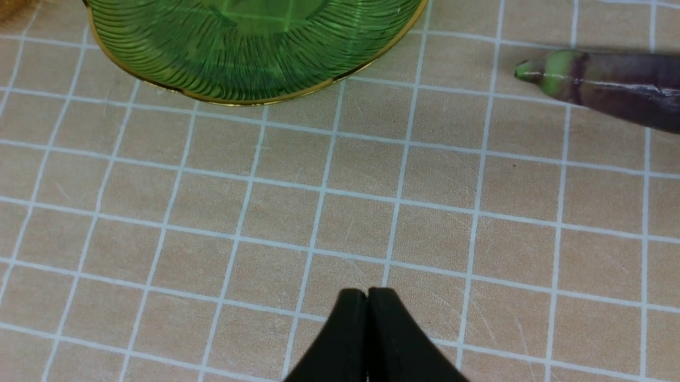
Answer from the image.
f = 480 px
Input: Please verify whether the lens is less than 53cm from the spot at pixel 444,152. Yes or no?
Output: Yes
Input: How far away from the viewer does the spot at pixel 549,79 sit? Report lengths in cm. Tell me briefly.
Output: Looks like 28.4cm.
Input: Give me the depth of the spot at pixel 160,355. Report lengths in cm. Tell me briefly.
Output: About 29.2cm.
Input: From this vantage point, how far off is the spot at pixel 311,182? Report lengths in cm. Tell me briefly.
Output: Roughly 31.3cm from the viewpoint.
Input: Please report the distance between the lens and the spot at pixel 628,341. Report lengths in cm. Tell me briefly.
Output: Estimated at 27.2cm.
